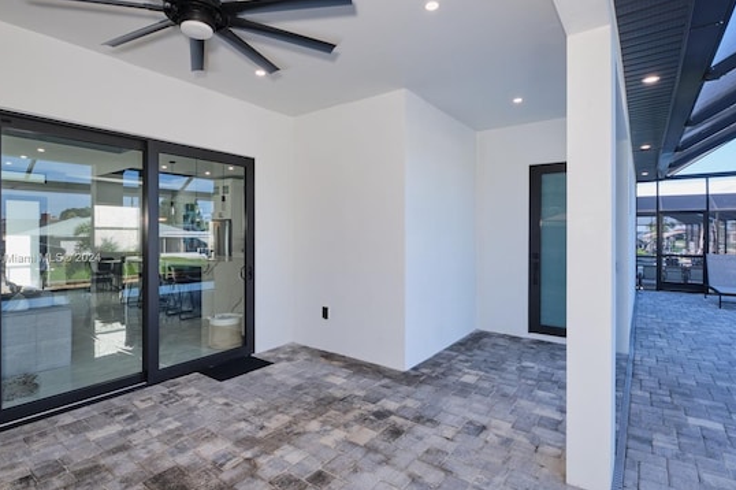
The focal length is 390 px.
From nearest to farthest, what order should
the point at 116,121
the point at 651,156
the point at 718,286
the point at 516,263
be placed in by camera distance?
1. the point at 116,121
2. the point at 516,263
3. the point at 651,156
4. the point at 718,286

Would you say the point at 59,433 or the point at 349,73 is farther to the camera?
the point at 349,73

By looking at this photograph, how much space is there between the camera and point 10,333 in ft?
10.0

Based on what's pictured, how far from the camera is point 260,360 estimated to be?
4465 millimetres

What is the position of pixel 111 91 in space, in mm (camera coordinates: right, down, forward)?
(-2247, -1343, 3444)

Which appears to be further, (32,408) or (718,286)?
(718,286)

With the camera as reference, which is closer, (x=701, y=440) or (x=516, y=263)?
(x=701, y=440)

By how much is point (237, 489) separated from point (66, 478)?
1.06m

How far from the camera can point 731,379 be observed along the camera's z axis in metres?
3.95

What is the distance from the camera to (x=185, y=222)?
4.14 meters

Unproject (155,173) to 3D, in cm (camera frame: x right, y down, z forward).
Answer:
(-208, -70, 382)

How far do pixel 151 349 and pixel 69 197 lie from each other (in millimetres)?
1547

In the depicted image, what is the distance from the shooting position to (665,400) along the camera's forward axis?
11.4 ft

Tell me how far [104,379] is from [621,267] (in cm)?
534

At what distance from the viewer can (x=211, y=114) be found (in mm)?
4220

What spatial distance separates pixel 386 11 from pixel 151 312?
3.35 meters

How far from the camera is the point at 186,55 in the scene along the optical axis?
11.2 ft

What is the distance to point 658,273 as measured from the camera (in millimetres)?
10106

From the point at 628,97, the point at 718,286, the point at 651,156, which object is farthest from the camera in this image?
the point at 718,286

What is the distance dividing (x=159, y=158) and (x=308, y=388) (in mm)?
2691

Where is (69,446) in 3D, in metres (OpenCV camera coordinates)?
(-2.07, 1.40, 2.63)

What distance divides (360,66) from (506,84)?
5.03 feet

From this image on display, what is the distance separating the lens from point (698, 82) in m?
3.76
